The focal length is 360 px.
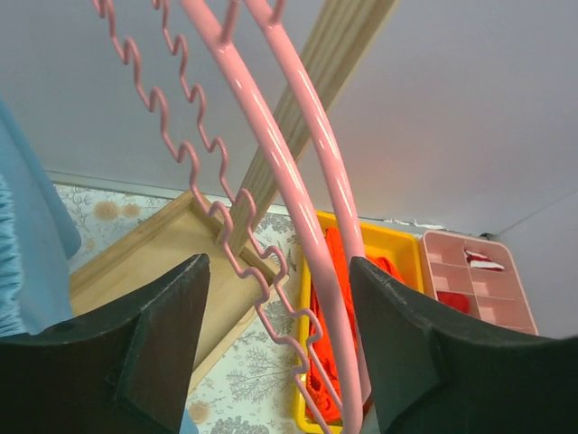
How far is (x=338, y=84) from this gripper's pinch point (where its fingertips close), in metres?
0.213

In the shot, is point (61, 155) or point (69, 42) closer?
point (69, 42)

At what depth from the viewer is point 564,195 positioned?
0.773m

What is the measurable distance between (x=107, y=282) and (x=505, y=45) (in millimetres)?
658

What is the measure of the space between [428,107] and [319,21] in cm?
32.5

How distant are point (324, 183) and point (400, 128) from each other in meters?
0.179

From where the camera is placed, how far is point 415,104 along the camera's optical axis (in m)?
0.536

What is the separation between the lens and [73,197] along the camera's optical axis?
607 mm

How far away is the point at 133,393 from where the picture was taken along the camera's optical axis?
76 mm

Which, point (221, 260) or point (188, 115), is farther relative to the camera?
point (221, 260)

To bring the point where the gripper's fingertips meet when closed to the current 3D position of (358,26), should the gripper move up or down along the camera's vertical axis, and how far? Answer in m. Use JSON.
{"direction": "up", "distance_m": 0.163}

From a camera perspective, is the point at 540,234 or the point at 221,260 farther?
the point at 540,234

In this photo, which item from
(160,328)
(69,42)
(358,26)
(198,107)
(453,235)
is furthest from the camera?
(453,235)

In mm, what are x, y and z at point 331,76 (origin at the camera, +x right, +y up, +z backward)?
(43, 123, -303)

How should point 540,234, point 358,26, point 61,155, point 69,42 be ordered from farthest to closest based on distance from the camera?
point 540,234 > point 61,155 > point 69,42 > point 358,26

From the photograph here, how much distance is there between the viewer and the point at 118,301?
0.093 metres

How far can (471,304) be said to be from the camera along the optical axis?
2.285ft

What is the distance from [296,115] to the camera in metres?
0.352

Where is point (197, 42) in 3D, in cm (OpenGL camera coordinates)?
(-10.4, 21.8, -43.1)

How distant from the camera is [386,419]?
10.0cm

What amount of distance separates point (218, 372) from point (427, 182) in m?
0.529

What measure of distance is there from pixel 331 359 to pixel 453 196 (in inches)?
17.39

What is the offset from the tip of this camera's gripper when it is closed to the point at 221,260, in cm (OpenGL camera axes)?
(-10.6, -5.4, -48.4)

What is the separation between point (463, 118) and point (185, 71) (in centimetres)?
43.3

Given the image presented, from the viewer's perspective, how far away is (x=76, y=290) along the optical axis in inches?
20.26

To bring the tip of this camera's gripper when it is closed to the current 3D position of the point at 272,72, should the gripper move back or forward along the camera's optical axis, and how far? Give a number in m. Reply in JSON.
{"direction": "forward", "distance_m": 0.327}

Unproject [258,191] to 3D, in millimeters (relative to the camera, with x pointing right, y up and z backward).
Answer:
(-30, 38, -464)
